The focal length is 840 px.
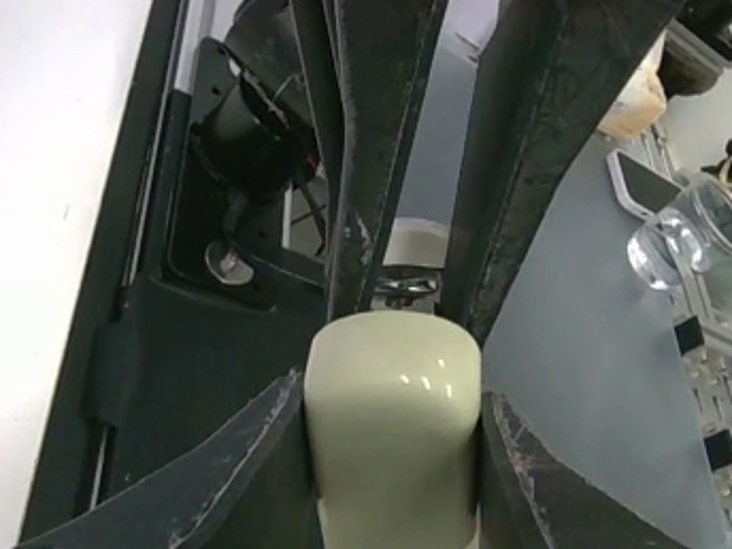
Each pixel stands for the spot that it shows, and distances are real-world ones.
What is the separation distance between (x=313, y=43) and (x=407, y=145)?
4.1 centimetres

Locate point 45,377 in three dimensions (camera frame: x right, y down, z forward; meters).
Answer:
(-0.148, 0.048, 0.395)

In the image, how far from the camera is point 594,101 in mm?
119

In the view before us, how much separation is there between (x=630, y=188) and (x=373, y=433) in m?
0.776

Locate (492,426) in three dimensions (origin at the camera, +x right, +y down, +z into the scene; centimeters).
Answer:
(2.0, 2.4, 12.8)

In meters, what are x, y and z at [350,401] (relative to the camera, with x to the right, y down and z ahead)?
(-0.002, 0.019, 0.127)

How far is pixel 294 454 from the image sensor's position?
0.390ft

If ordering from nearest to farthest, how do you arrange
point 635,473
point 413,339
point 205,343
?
point 413,339, point 205,343, point 635,473

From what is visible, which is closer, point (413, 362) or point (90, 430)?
point (413, 362)

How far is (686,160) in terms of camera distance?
278.4 centimetres

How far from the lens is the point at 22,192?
1.438ft

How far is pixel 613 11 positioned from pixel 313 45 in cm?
6.2

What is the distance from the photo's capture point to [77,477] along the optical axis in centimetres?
38.3

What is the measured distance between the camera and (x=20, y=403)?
1.253 ft

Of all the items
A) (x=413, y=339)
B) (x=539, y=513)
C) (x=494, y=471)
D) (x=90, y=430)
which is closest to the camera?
(x=539, y=513)

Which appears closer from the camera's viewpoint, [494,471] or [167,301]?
[494,471]

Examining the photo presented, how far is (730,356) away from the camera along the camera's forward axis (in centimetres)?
77.2

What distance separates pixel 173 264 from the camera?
0.462m

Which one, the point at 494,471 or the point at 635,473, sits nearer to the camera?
the point at 494,471

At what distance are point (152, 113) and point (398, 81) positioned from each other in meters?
0.431

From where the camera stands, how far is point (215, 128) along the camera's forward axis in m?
0.491

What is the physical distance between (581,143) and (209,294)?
375 millimetres

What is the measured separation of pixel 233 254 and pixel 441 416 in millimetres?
369
